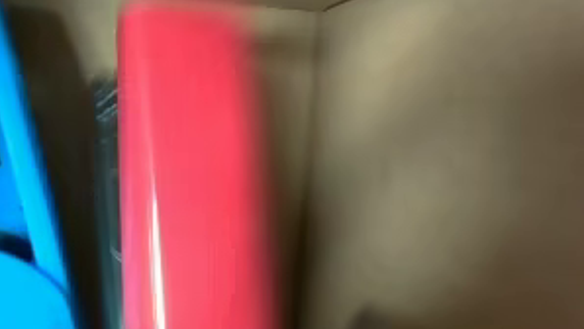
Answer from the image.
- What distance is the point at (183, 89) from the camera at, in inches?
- 3.7 inches
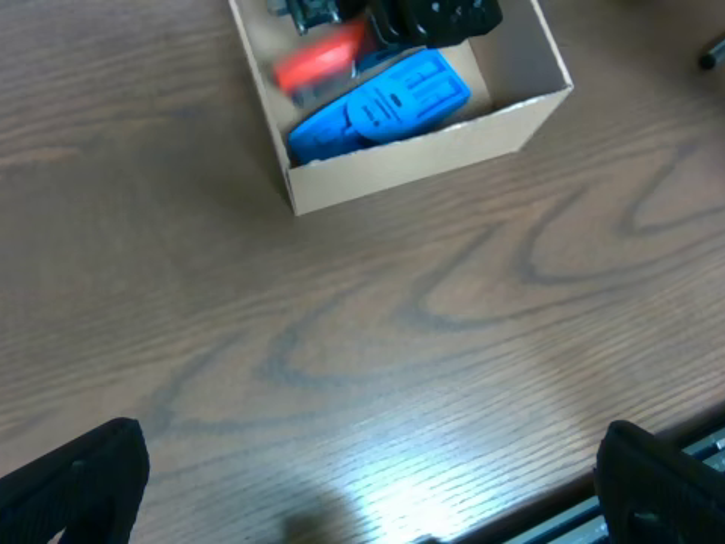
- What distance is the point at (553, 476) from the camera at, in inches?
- 14.1 inches
